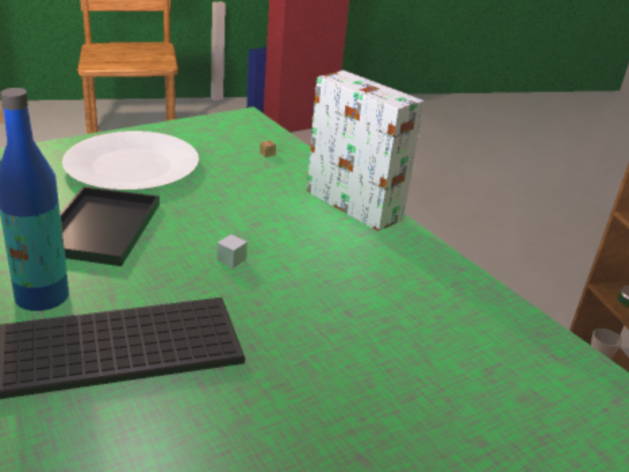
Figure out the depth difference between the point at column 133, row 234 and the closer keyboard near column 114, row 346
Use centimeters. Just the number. 22.4
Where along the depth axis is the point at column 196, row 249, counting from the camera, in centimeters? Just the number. 110.7
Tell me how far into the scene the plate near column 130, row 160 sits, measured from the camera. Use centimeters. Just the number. 135.0
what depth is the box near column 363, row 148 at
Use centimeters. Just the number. 116.9
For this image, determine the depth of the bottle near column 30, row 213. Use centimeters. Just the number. 86.0
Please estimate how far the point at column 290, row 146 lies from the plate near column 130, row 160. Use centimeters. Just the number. 33.3
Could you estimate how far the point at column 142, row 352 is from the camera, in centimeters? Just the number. 86.4
